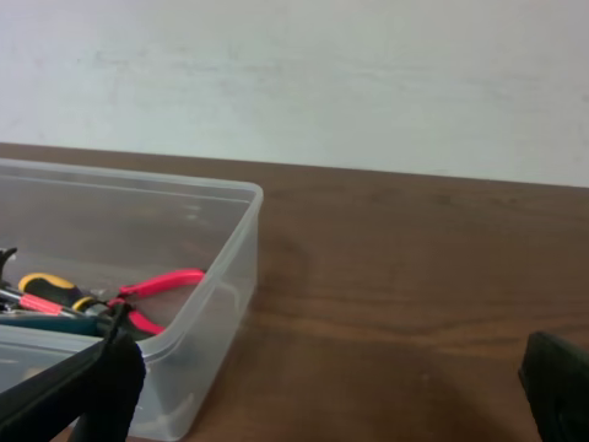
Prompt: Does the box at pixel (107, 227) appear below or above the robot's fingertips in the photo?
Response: The box at pixel (107, 227) appears above the robot's fingertips in the photo.

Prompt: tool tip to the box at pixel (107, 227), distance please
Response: It's 34.5 centimetres.

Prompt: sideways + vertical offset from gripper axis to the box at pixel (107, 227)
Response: Move 20.8 centimetres left and 9.0 centimetres down.

